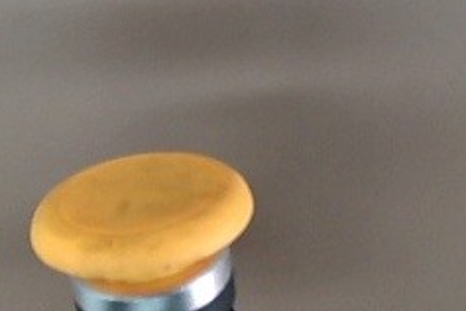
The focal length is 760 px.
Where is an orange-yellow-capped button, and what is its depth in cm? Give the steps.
Position in the image: (138, 223)
Edge pixels: (32, 222), (246, 222)
Size in the image = 246 - 32 = 214 px
Actual size ≈ 3.9 cm
Depth = focal length · actual size / size in the image = 760 · 3.9 / 214 = 13.9 cm
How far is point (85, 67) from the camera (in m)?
0.300
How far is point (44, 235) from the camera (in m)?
0.137
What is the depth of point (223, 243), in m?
0.136
